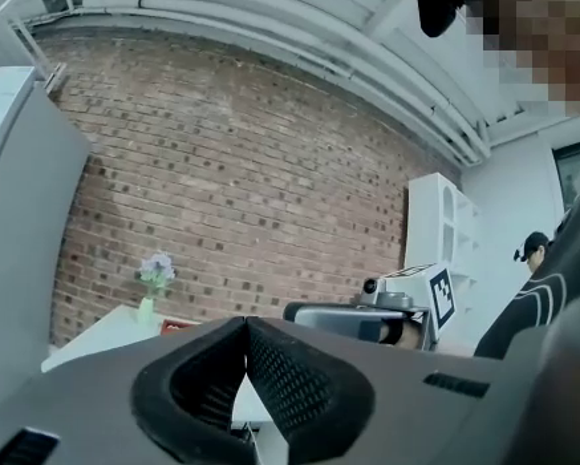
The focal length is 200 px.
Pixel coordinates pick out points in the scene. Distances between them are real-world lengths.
Please determine how far apart the point at [106, 295] and the point at [175, 51] are. Answer in a sentence.

The distance from the point at [106, 295] to the point at [175, 51] is 166.6 centimetres.

Give the depth of the point at [360, 247] relative to the camera. Tell me briefly.

The depth of the point at [360, 247] is 143.3 centimetres.

Give the depth of the point at [175, 51] relative to the camera. Answer in a sentence.

The distance from the camera to the point at [175, 51] comes out to 93.8 centimetres.

Tell me the distance between the camera and the point at [223, 249]. Answer in a sentence.

Judging by eye, the point at [223, 249] is 103.5 centimetres from the camera.

Say whether the point at [72, 233] sits closer to the lens than the point at [189, 102] does.

yes

